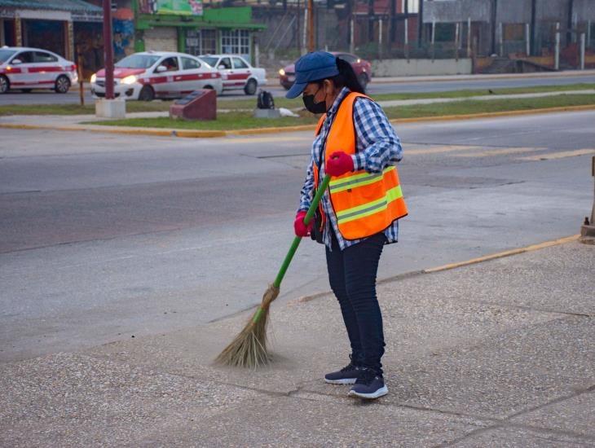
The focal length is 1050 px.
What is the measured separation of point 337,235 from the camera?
5.03 m

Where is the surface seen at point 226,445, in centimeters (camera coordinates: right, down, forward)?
(-30, 93, 443)

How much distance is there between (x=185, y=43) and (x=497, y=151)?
36.0m

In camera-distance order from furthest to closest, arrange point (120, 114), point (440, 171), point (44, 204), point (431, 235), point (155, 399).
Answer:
point (120, 114)
point (440, 171)
point (44, 204)
point (431, 235)
point (155, 399)

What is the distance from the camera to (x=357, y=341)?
532cm

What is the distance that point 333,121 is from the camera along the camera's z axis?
5.06m

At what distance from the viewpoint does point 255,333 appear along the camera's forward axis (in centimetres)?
567

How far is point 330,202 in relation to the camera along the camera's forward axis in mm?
5062

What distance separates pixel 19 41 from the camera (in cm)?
4422

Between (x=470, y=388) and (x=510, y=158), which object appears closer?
(x=470, y=388)

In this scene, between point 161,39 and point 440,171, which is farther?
point 161,39

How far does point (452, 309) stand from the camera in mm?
6895

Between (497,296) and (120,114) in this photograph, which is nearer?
(497,296)

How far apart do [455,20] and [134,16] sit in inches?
1097

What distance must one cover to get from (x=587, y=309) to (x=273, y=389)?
8.63ft

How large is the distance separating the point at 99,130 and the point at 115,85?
9486 millimetres

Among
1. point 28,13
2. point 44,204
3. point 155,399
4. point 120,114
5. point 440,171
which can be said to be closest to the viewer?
point 155,399

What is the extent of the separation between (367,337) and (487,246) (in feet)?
15.2

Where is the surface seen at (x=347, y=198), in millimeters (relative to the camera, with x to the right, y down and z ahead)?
(237, -121, 4977)

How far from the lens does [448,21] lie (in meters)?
70.7

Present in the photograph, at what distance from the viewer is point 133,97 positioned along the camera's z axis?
3181 cm

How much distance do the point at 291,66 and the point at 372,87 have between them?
5033mm

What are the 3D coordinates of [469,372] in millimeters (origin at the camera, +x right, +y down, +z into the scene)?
(890, 771, 5461)
